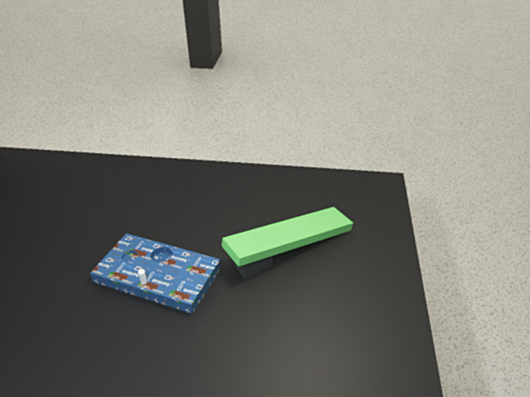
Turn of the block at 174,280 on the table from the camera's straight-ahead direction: 69°
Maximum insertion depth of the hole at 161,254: 0.014 meters
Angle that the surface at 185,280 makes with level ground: 0°
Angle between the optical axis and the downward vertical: 52°
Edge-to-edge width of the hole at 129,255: 0.028 meters
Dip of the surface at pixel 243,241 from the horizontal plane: 10°
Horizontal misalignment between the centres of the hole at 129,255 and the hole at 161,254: 0.055 meters
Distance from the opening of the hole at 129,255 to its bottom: 0.007 meters
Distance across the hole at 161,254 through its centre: 0.038 meters
